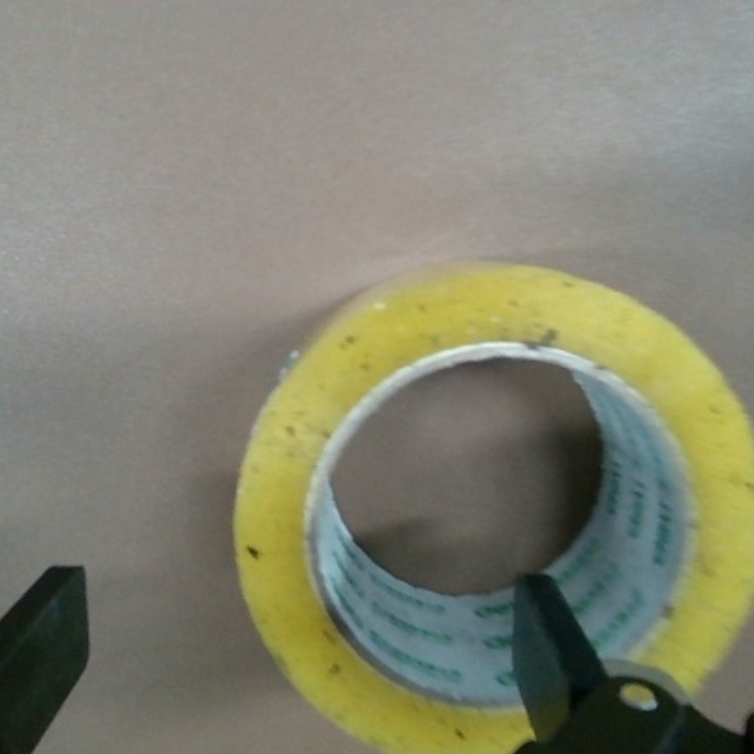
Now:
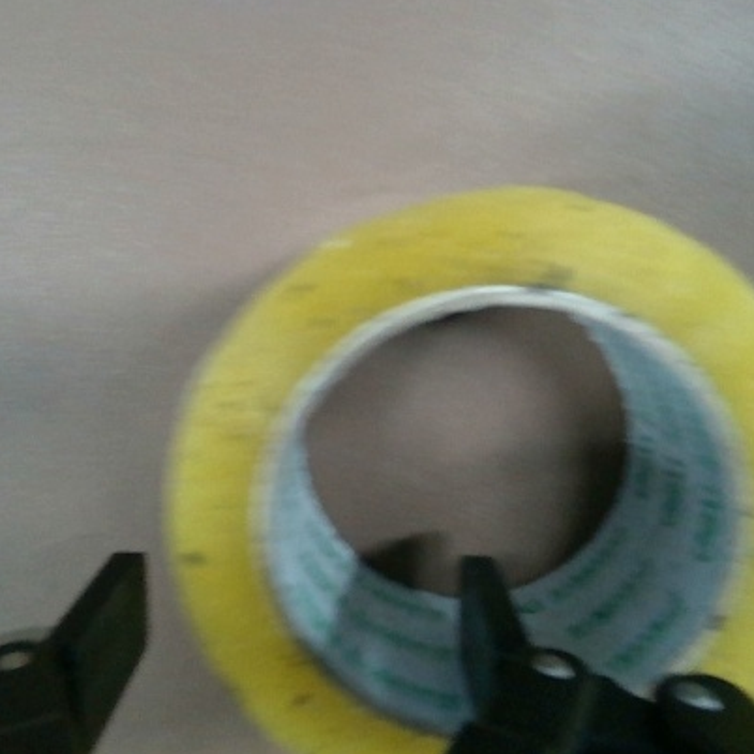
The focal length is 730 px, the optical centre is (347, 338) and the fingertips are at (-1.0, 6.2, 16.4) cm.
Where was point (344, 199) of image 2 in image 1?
[372, 260]
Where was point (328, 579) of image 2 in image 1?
[352, 573]
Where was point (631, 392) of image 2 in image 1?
[604, 426]
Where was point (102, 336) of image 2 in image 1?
[161, 367]
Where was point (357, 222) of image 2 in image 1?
[388, 285]
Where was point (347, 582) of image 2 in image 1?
[363, 574]
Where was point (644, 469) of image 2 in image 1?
[614, 490]
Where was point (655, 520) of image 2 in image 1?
[622, 532]
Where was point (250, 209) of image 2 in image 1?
[293, 267]
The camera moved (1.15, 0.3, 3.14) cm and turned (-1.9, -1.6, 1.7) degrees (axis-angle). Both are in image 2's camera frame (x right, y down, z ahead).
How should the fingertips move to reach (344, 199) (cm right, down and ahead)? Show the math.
Same point in image 1: (372, 260)
Lens distortion: small
Corrected for the turn = (372, 260) rotated by (1.9, 1.6, -1.7) degrees = (390, 234)
Shift in x = 390 - 344 = 46 px
Pixels from centre = 390 - 347 = 43 px
Depth = (focal length × move right - pixels from centre × move ahead) / shift = (730 × 1.15 - 43 × 3.14) / 46 = (839.5 - 135.02) / 46 = 704.48 / 46 = 15.3 cm
Right of the camera = (x - centre x) × depth / focal length = (344 - 347) × 15.3 / 730 = -0.1 cm
Down from the camera = (y - centre y) × depth / focal length = (199 - 338) × 15.3 / 730 = -2.9 cm
From the fingertips = (right, down, depth) - fingertips = (-0.1, -2.9, 15.3) - (-1.0, 6.2, 16.4) = (0.9, -9.1, -1.1) cm
Would closing now pinch that exact spot? no
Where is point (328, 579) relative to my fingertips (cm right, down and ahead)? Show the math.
Same point in image 1: (352, 573)
Lens distortion: small
Corrected for the turn = (352, 573) rotated by (1.9, 1.6, -1.7) degrees = (379, 546)
Shift in x = 379 - 328 = 51 px
Pixels from centre = 379 - 347 = 32 px
Depth = (focal length × move right - pixels from centre × move ahead) / shift = (730 × 1.15 - 32 × 3.14) / 51 = (839.5 - 100.48) / 51 = 739.02 / 51 = 14.5 cm
Right of the camera = (x - centre x) × depth / focal length = (328 - 347) × 14.5 / 730 = -0.4 cm
Down from the camera = (y - centre y) × depth / focal length = (579 - 338) × 14.5 / 730 = 4.8 cm
From the fingertips = (right, down, depth) - fingertips = (-0.4, 4.8, 14.5) - (-1.0, 6.2, 16.4) = (0.6, -1.4, -1.9) cm
Would closing now pinch that exact spot? maybe
